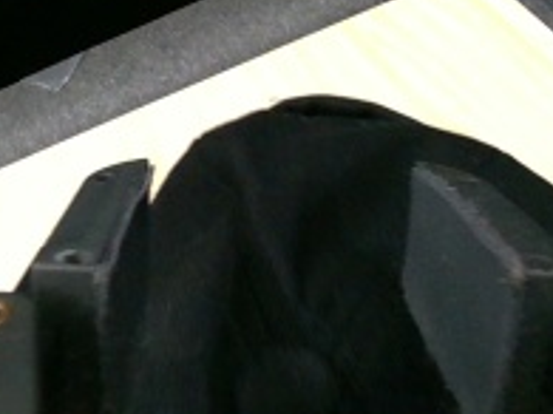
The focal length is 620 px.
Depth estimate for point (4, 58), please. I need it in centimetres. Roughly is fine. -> roughly 110 centimetres
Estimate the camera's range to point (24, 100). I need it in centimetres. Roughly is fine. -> roughly 136 centimetres
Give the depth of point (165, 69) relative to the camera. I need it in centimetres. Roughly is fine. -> roughly 138 centimetres
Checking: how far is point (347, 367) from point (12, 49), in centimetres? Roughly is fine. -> roughly 115 centimetres
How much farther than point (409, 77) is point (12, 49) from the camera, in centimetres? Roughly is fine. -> roughly 62 centimetres
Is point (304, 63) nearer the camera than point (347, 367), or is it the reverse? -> point (347, 367)
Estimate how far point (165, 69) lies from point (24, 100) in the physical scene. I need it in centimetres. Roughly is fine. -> roughly 34 centimetres
